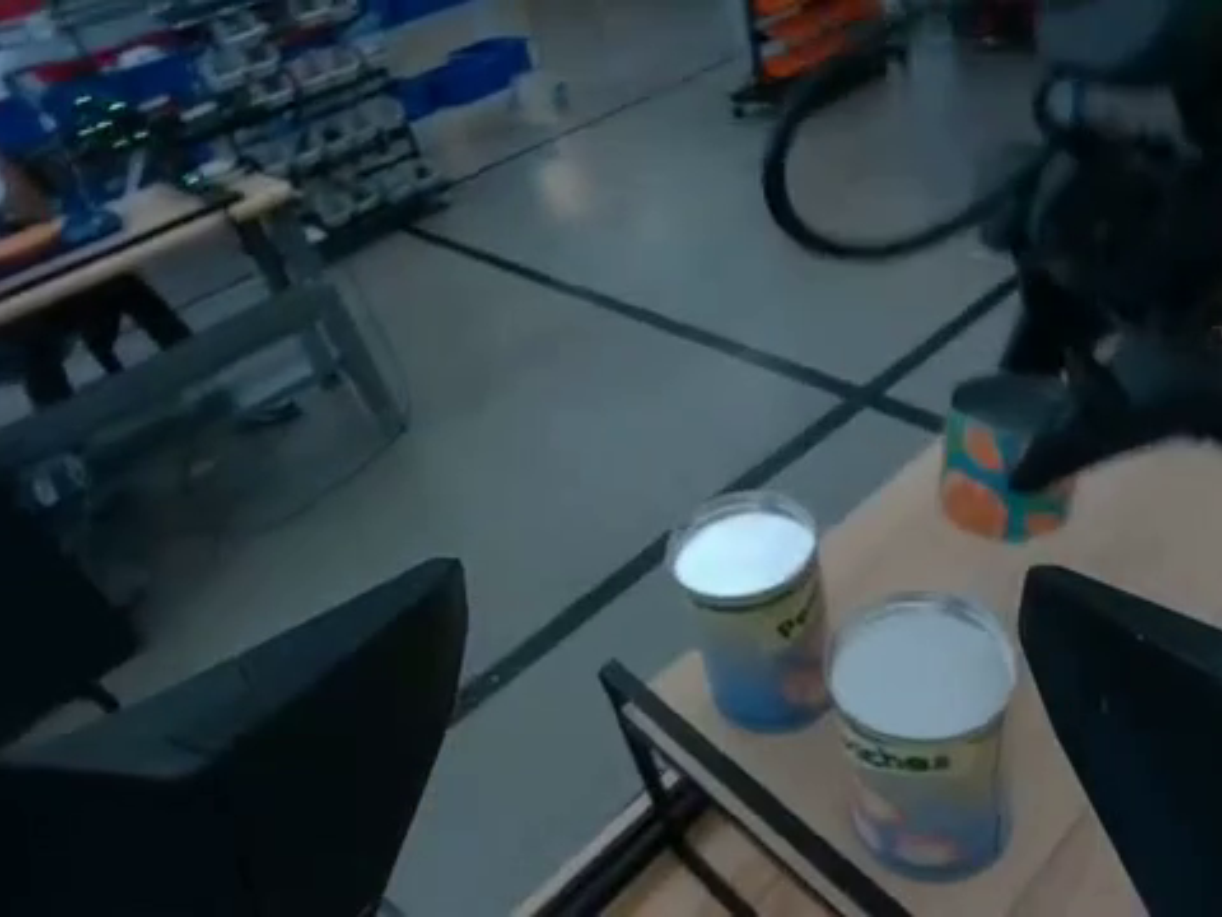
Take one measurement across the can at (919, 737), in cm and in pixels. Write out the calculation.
True size ~ 5.3 cm
Endpoints: (843, 737), (999, 737)
Size in the image = 999 - 843 = 156 px
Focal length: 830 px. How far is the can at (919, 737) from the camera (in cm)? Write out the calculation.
Distance from the camera = focal length * true size / size in the image = 830 * 5.3 / 156 = 28.2 cm
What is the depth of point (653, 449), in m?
2.388
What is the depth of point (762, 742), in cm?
39.4
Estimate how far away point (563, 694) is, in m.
1.757
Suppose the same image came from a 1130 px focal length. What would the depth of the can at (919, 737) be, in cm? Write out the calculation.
Distance from the camera = focal length * true size / size in the image = 1130 * 5.3 / 156 = 38.4 cm
